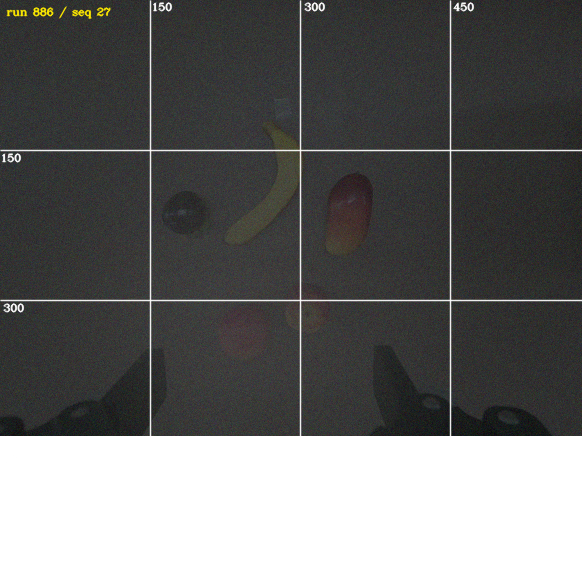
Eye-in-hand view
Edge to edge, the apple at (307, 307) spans 0.065 m.
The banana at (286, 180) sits 0.500 m from the camera.
